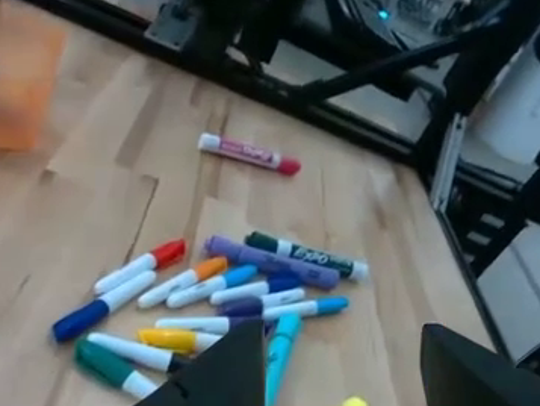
[request] If a sideways scanning beam hits the green marker located at (353,268) after the orange marker located at (212,267), is it travelling toward the right or left?
[reply] right
[request] Two claims: the green marker located at (353,268) is to the left of the orange marker located at (212,267), or the green marker located at (353,268) is to the right of the orange marker located at (212,267), from the camera's view. Which direction appears in the true claim: right or left?
[reply] right
